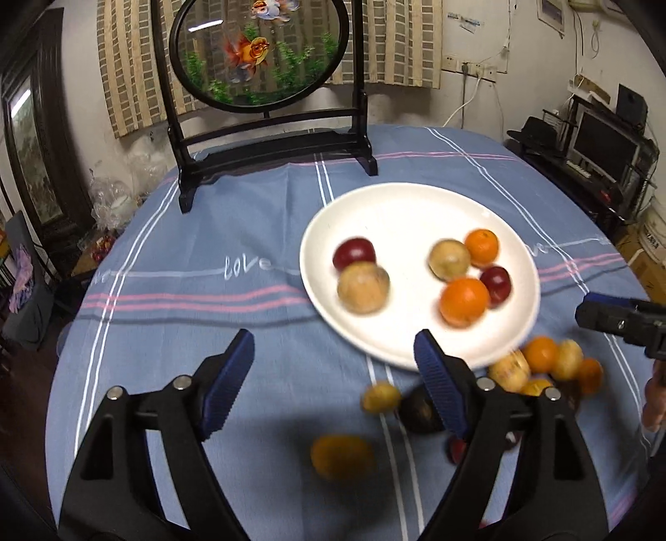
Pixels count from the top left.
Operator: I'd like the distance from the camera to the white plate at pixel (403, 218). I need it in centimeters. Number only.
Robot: 31.6
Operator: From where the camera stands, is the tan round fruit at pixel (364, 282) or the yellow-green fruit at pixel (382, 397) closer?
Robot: yellow-green fruit
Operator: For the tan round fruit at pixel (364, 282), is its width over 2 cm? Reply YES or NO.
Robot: YES.
